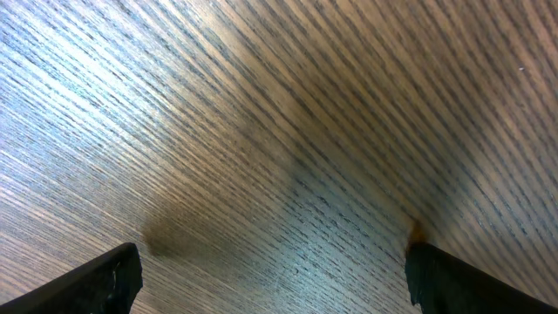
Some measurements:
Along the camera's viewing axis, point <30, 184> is 9.2 cm out.
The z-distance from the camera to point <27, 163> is 8.8 cm.
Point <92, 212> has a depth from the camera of 9.6 cm.
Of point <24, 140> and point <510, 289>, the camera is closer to point <510, 289>.
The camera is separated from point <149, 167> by 8.7 cm.
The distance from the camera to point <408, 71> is 7.0 cm.
